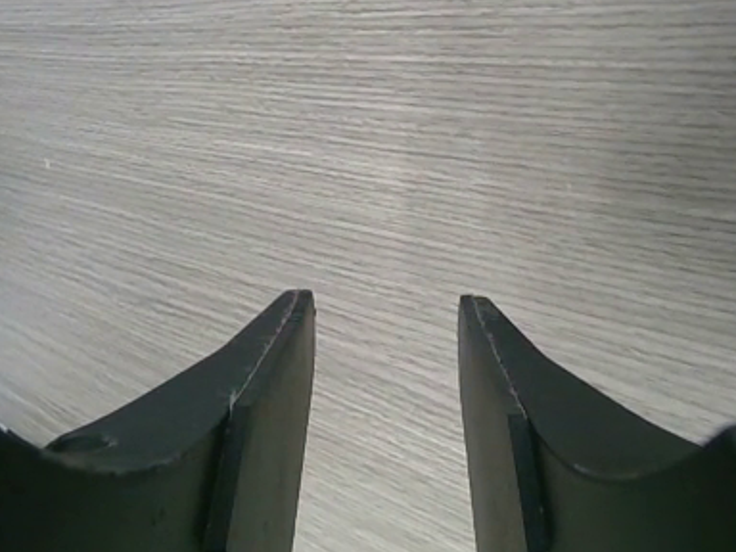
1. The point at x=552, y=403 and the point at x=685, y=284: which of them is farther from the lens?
The point at x=685, y=284
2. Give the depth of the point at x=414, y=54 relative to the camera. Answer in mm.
195 mm
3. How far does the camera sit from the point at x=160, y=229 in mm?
297 mm
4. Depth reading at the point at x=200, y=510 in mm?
66 mm
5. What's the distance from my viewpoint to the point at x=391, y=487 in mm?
251 mm
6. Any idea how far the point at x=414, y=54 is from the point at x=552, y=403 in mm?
130 mm
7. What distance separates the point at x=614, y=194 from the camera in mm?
171 mm
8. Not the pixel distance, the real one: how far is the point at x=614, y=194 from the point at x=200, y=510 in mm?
133 mm
